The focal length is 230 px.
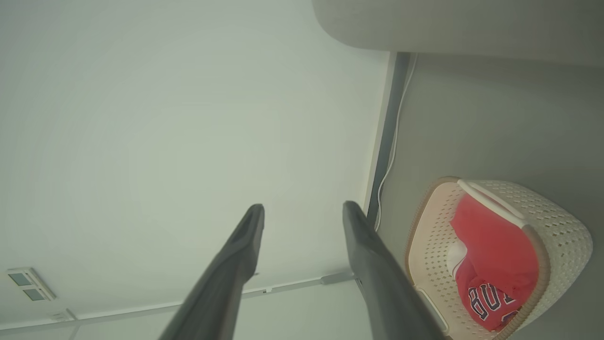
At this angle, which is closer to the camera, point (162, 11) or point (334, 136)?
point (162, 11)

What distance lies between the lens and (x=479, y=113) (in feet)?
1.598

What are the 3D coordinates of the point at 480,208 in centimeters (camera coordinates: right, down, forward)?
(31.5, 3.5, 40.0)

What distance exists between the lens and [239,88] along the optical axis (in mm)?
634

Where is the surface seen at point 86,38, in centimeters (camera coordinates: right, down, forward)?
(-48.9, -34.1, 50.2)

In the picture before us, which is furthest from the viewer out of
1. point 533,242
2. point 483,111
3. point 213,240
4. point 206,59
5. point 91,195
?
point 213,240

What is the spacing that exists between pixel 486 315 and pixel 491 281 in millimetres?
63

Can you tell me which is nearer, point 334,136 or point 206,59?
point 206,59

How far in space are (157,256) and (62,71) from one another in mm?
623

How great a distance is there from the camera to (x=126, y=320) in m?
0.928

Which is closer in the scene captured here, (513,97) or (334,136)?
(513,97)

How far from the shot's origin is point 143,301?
94.3cm

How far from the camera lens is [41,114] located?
0.553 metres

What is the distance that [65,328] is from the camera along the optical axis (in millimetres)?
887

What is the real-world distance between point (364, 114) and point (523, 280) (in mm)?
582

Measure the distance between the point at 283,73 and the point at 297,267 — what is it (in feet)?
2.601

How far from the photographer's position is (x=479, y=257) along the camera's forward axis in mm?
419

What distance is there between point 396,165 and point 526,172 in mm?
418

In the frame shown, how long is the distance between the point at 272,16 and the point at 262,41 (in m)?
0.061

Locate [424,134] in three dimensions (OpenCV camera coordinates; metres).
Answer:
(0.357, -0.156, 0.666)

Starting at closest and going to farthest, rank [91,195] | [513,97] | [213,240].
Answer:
[513,97] < [91,195] < [213,240]

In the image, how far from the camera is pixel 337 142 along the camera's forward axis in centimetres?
78.8

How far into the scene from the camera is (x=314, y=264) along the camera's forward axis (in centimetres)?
107.6
